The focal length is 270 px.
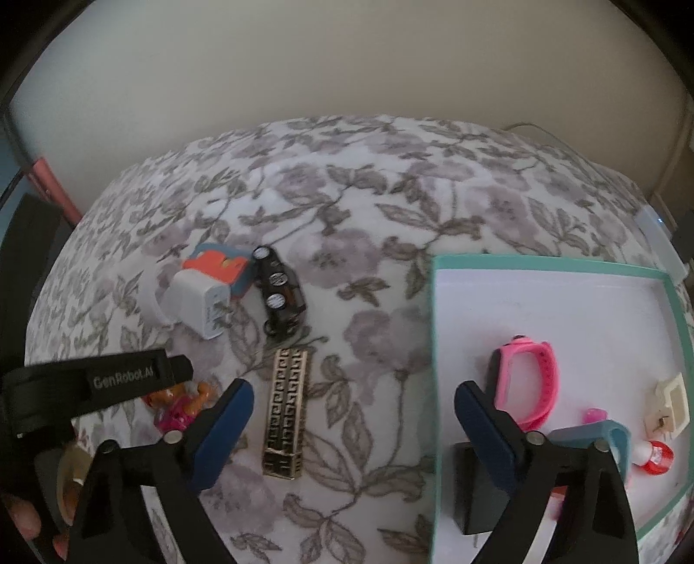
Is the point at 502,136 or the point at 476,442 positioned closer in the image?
the point at 476,442

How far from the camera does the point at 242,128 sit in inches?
15.38

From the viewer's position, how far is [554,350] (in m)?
0.146

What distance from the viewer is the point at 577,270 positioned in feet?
0.500

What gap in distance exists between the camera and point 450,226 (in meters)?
0.209

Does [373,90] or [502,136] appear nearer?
[502,136]

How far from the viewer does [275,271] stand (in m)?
0.175

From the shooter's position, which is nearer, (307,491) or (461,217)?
(307,491)

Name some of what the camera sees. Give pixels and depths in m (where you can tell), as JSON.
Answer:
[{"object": "cream clip", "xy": [670, 404]}, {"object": "blue band", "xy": [607, 438]}, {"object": "black adapter", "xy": [477, 490], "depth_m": 0.096}, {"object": "pink watch band", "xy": [527, 382]}, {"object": "whole teal-rimmed tray", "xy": [438, 347]}]

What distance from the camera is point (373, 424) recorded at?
148mm

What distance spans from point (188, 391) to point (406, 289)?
0.176 m

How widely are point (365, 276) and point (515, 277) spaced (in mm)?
113

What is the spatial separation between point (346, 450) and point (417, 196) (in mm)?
216

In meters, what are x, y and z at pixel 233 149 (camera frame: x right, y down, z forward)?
(-0.190, -0.250, 0.345)

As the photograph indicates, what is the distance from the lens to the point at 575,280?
161mm

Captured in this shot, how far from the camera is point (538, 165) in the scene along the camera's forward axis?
24.5 cm

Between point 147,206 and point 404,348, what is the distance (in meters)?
0.443

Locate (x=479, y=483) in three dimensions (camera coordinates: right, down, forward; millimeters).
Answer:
(62, 86, 97)
